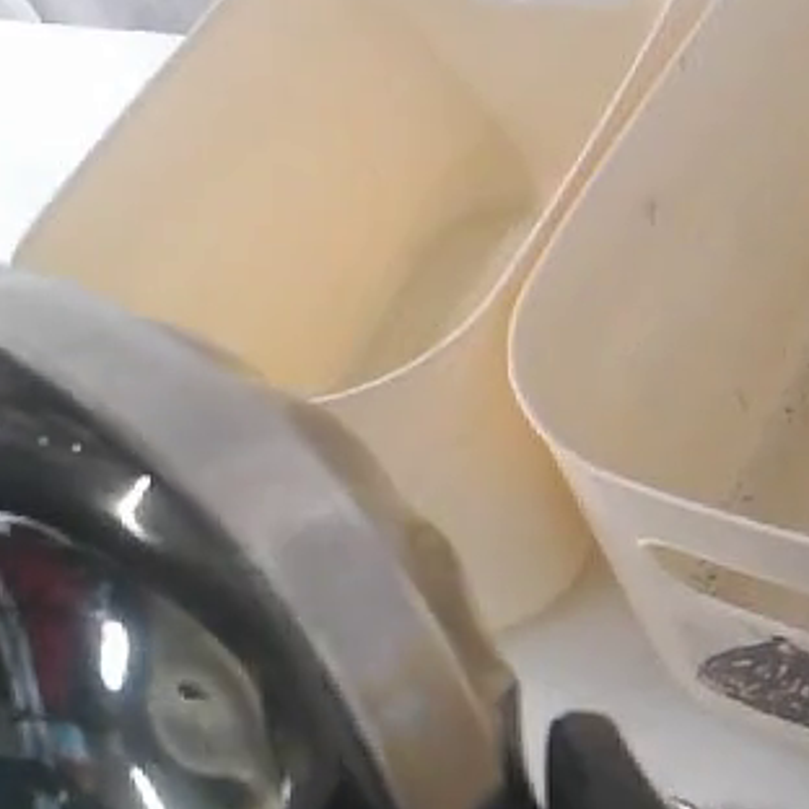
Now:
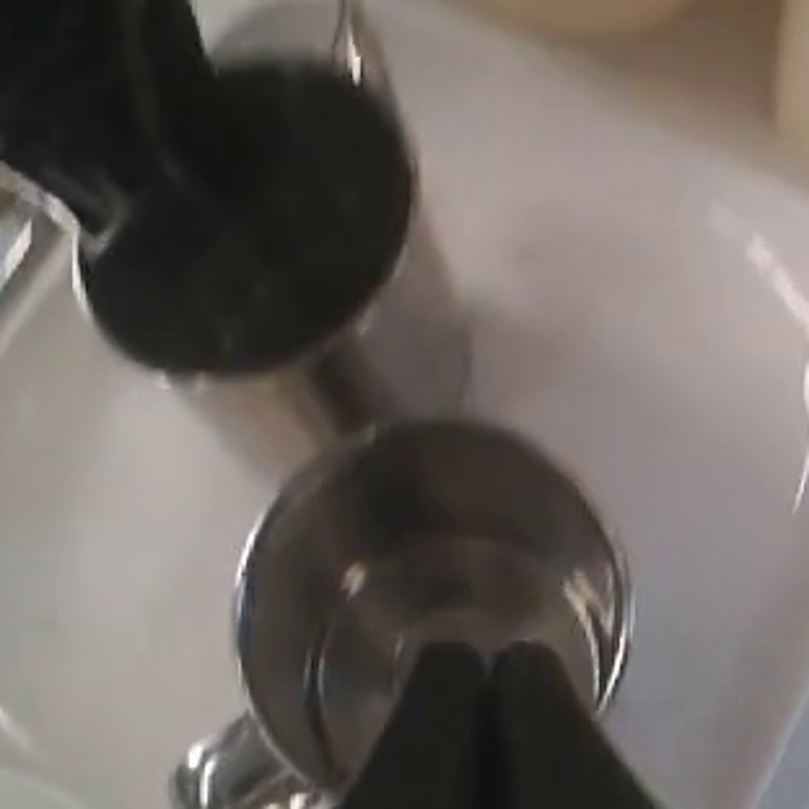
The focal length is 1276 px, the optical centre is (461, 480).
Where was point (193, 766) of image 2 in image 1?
out of view
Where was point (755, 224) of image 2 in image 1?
out of view
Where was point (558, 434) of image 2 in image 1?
out of view
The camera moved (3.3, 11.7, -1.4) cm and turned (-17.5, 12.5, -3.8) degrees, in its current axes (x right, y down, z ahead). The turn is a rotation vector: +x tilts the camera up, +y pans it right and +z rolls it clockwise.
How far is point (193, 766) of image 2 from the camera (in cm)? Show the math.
Match in image 1: out of view, so can't triangulate
Estimated depth ≈ 32.8 cm
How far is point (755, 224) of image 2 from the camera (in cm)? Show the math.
Match in image 1: out of view, so can't triangulate
Estimated depth ≈ 37.2 cm
